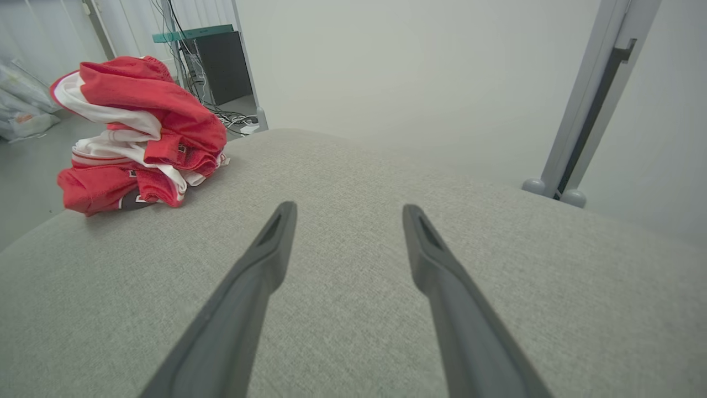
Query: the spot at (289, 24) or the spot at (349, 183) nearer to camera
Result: spot at (349, 183)
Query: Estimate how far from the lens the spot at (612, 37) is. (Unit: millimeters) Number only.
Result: 384
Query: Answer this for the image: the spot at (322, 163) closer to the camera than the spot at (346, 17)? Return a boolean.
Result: true
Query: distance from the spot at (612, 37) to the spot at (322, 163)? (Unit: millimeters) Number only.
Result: 476
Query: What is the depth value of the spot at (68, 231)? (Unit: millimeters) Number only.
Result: 304
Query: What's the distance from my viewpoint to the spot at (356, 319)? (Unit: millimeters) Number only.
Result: 182
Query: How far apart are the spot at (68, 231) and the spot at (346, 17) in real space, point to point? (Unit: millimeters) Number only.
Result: 672
